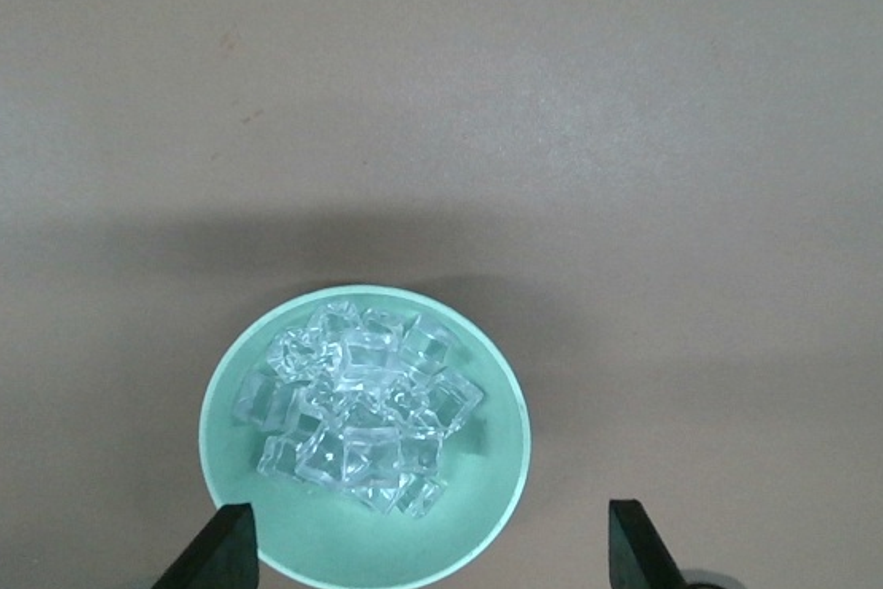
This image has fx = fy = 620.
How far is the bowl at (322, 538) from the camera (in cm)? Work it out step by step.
True size ~ 13.3 cm
Edges: (265, 315), (469, 562)
Size in pixels = sqrt((469 - 265)**2 + (562 - 315)**2) = 320 px
Depth = focal length * true size / size in pixels = 620 * 13.3 / 320 = 25.8 cm
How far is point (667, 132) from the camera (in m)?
0.29
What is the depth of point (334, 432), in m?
0.28
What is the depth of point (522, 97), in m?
0.28
